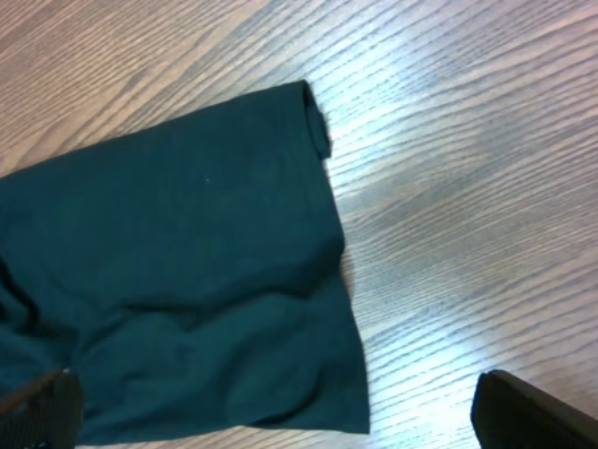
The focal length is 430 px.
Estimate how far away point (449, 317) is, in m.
0.347
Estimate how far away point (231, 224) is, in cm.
37.3
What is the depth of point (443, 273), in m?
0.342
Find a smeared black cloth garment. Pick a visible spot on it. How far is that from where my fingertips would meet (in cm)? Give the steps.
Where the fingertips would meet: pixel (275, 392), depth ≈ 9.5 cm
Smeared black cloth garment: pixel (132, 265), depth ≈ 40.2 cm
Forward = object depth − fingertip depth = 40.2 − 9.5 = 30.7 cm
Right of the fingertips ≈ -13.6 cm
Down from the fingertips ≈ -0.7 cm
Total distance = √(forward² + right² + down²) = √(30.7² + (-13.6)² + (-0.7)²) = 33.6 cm
